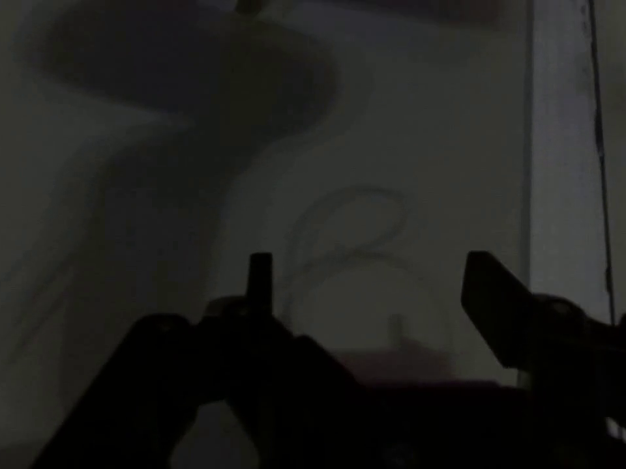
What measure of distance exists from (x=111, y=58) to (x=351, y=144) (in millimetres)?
213

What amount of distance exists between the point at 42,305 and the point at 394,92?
315 millimetres

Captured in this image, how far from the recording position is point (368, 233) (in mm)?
358

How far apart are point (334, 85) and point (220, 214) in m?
0.151

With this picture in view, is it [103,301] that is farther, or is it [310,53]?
[310,53]

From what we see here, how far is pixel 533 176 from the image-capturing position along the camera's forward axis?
389 mm

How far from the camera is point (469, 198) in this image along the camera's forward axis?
377 mm

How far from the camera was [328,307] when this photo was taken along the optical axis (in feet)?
1.104

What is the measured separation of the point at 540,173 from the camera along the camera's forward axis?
391 mm

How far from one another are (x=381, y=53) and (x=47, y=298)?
330 millimetres

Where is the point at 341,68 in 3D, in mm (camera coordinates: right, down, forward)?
(24, -142, 412)

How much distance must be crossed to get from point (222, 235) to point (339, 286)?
92 mm

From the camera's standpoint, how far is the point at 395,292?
345mm

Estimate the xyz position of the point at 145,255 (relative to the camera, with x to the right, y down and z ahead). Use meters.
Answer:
(-0.119, 0.015, 0.332)

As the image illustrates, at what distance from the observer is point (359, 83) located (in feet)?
1.339

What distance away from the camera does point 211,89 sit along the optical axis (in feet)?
1.283

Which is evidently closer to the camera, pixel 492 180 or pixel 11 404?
pixel 11 404

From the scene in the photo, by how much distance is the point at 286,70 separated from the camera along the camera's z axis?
40.6cm

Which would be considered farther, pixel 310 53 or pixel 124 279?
pixel 310 53

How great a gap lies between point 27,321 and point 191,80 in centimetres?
22.3

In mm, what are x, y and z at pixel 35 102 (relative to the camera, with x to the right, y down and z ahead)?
(-220, -105, 368)
